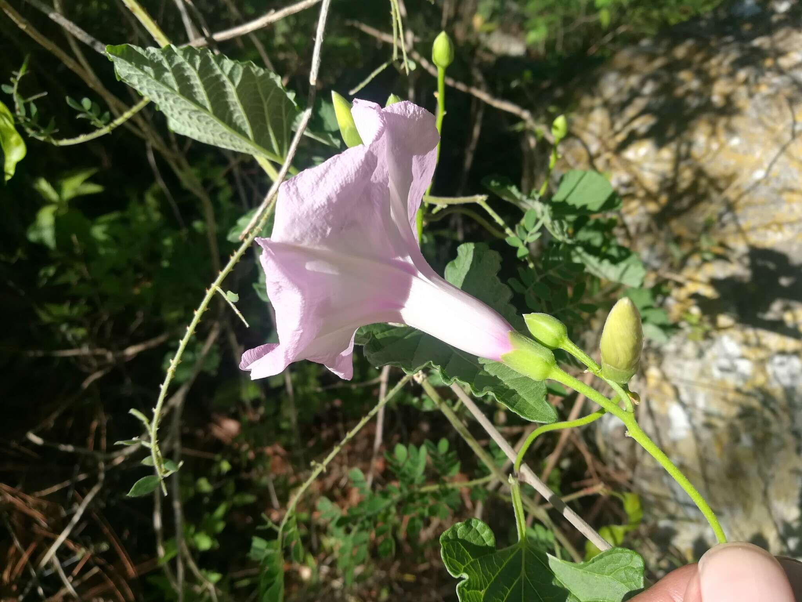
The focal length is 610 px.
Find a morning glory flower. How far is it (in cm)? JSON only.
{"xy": [362, 252], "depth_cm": 17.9}
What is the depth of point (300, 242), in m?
0.16
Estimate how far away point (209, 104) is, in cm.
21.7
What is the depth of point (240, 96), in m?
0.22
